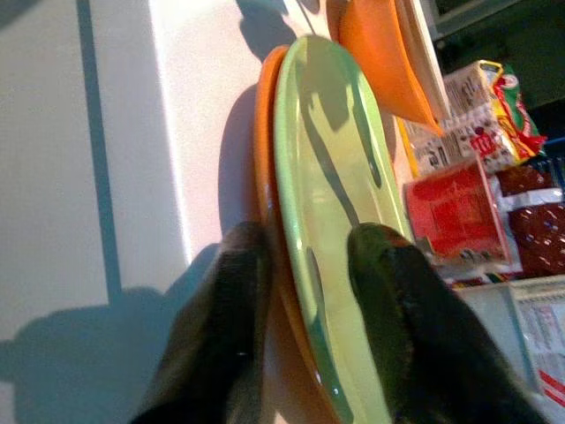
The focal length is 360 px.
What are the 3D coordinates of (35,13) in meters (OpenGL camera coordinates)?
(-0.134, 0.105, -0.193)

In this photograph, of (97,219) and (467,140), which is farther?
(467,140)

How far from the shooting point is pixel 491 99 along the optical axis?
1.542ft

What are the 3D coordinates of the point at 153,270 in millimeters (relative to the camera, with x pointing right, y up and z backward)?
(-41, -20, -111)

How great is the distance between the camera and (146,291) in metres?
0.112

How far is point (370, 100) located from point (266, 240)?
188mm

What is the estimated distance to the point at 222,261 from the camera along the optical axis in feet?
0.292

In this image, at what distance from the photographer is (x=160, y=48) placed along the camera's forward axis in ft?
0.397

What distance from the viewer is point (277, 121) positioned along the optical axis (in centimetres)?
12.4

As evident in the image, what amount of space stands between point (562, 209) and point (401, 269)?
0.468 meters

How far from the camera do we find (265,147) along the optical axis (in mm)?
122

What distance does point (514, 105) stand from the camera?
1.770ft

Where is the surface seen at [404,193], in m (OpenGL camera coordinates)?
(0.142, 0.016, -0.414)

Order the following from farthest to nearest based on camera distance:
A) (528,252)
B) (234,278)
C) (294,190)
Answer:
(528,252) → (294,190) → (234,278)

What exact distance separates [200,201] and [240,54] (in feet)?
0.276

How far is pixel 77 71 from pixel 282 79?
0.093m

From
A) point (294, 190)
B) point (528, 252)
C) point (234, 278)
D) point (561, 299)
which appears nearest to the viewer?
point (234, 278)

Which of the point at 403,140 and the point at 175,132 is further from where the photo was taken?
the point at 403,140

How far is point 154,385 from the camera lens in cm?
6.1

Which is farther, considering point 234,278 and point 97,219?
point 97,219

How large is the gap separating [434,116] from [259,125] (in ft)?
0.823

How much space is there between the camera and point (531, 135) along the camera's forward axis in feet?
1.731

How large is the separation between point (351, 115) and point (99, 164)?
165 millimetres
